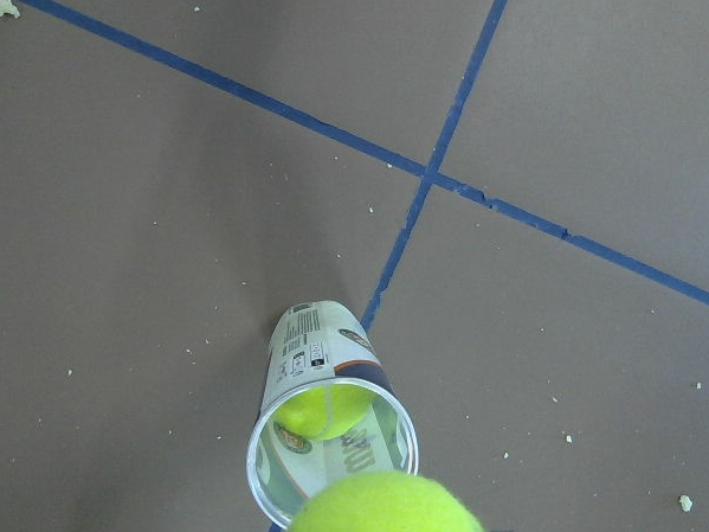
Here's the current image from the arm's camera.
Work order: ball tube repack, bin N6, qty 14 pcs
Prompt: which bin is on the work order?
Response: Bin N6

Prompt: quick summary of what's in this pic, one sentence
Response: A clear-sided container with printed labels lies on a brown surface crossed by blue lines, with one tennis ball inside it and another yellow-green ball in front of its open end.

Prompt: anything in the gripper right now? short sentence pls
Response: No gripper fingers are visible, but a yellow-green ball sits right at the bottom edge of the view and may be held.

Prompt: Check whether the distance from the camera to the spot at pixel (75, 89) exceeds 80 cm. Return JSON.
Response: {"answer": false}

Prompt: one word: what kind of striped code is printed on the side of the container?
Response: Barcode

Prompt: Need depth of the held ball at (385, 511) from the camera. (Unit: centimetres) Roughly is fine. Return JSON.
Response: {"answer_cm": 14}

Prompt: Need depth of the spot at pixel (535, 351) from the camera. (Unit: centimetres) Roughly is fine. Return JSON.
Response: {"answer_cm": 47}

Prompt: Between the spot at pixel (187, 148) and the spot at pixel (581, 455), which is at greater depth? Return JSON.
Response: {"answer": "spot at pixel (581, 455)"}

